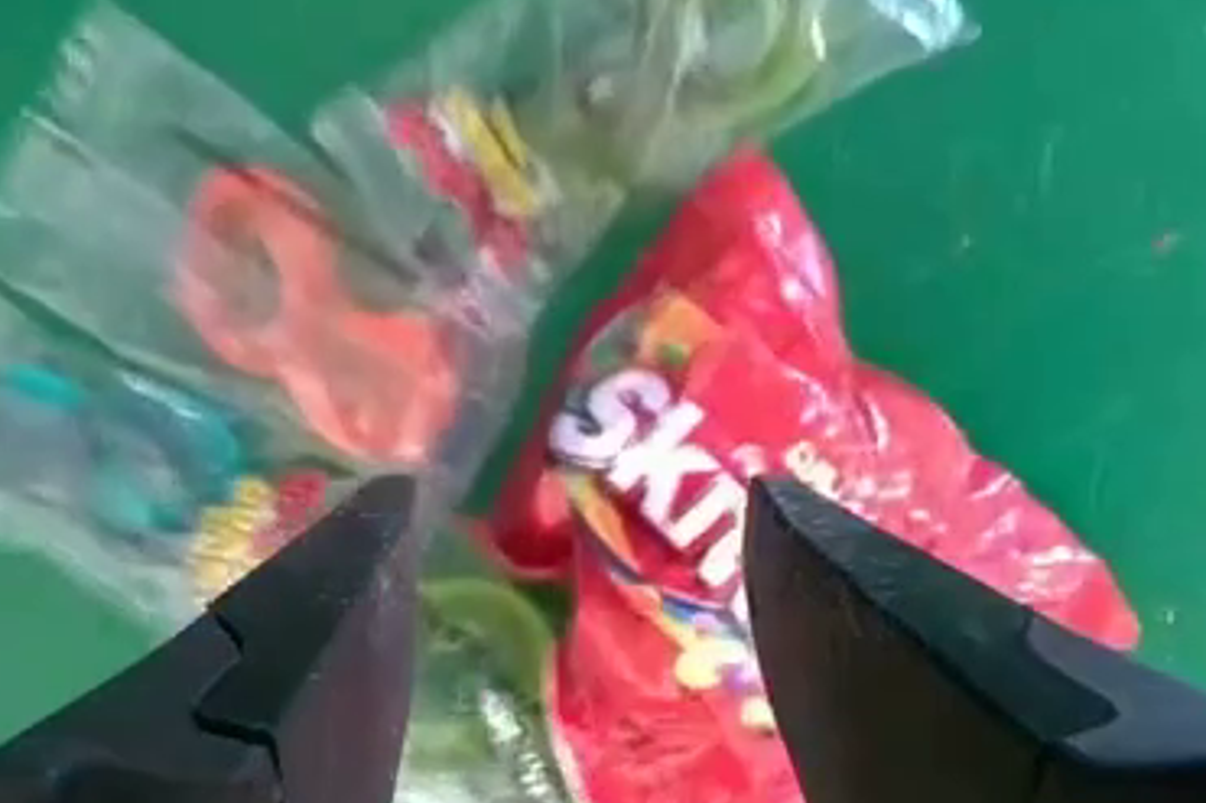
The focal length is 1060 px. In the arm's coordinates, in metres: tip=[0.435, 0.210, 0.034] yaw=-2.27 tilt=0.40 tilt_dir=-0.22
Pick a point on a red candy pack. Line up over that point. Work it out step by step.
Red candy pack: at (661, 707)
Going straight down, the gripper lands at: (625, 520)
Offset right in the image ≈ 0.004 m
Offset up in the image ≈ -0.022 m
Image right, in the arm's axes = (cos(yaw), sin(yaw)) = (cos(-2.27), sin(-2.27)) = (-0.644, -0.765)
Image up, in the arm's axes = (-sin(yaw), cos(yaw)) = (0.765, -0.644)
Move = offset right × image right + offset up × image up = 0.004 × (-0.644, -0.765) + (-0.022) × (0.765, -0.644) = (-0.019, 0.011) m
Target = tip + move = (0.435, 0.210) + (-0.019, 0.011) = (0.416, 0.221) m
Length of the move = √((-0.019)² + 0.011²) = 0.022 m
Lined up before moving (within 0.02 m)? 0.022 ≥ 0.02, so no
